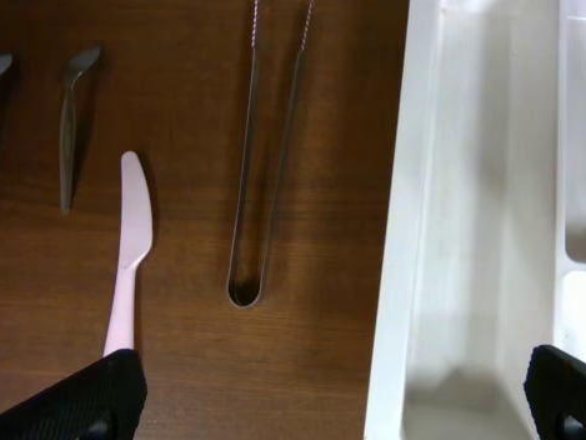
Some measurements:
### Which side would I find the white plastic knife at pixel (x=126, y=261) on relative to my fingers, left or right? Reply in plain English.
For the white plastic knife at pixel (x=126, y=261), it's left.

### gripper pushed 0.07 m where it points... still short of the white plastic knife at pixel (x=126, y=261)? Reply YES or NO.
YES

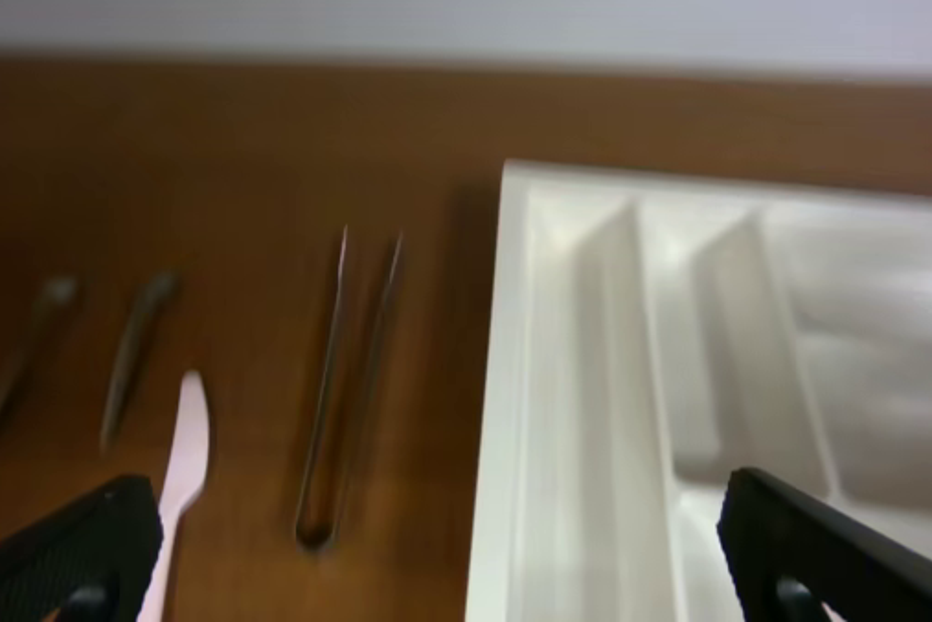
### Which side would I find the white plastic knife at pixel (x=184, y=466) on relative to my fingers, left or right? Reply in plain English.
For the white plastic knife at pixel (x=184, y=466), it's left.

### gripper pushed 0.3 m where it points... still short of the white plastic knife at pixel (x=184, y=466)? Reply YES or NO.
NO

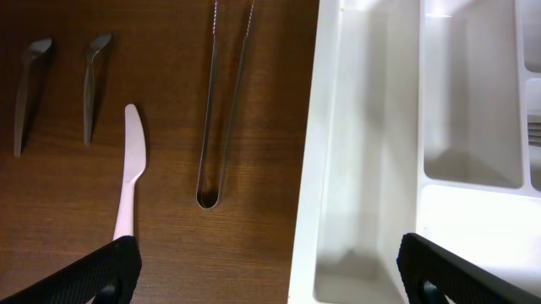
### Which side would I find the white knife at pixel (x=131, y=169) on relative to my fingers, left or right? Reply in plain English.
For the white knife at pixel (x=131, y=169), it's left.

### gripper pushed 0.3 m where it points... still short of the white knife at pixel (x=131, y=169)? Reply YES or NO.
NO

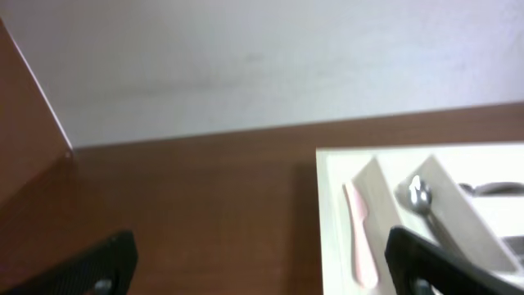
### Which side would I find the pink knife at pixel (x=357, y=232) on relative to my fingers, left or right? Reply in plain English.
For the pink knife at pixel (x=357, y=232), it's right.

### gripper pushed 0.1 m where it points... still short of the pink knife at pixel (x=357, y=232)? Reply YES or NO.
YES

